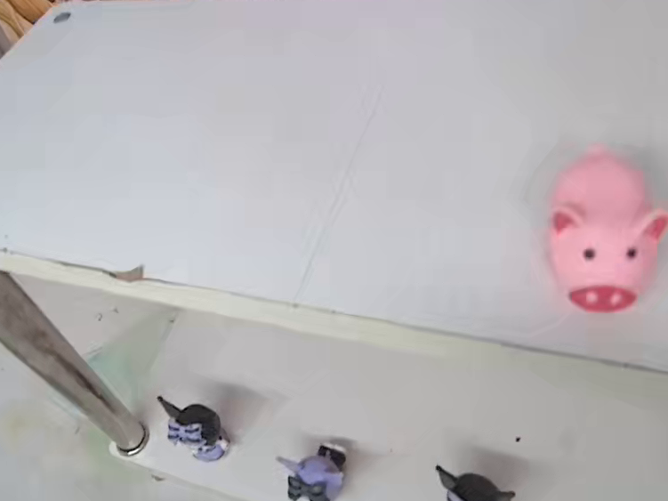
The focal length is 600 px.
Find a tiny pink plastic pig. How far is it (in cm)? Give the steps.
Location: (606, 224)
Edge pixels: (579, 307), (625, 163)
Apparent size = √((625 − 579)² + (307 − 163)²) = 151 px
True size ≈ 4.4 cm
Depth = focal length × true size ÷ apparent size = 600 × 4.4 ÷ 151 = 17.5 cm
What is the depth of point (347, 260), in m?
0.221
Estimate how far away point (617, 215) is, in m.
0.174
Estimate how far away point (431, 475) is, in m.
0.455
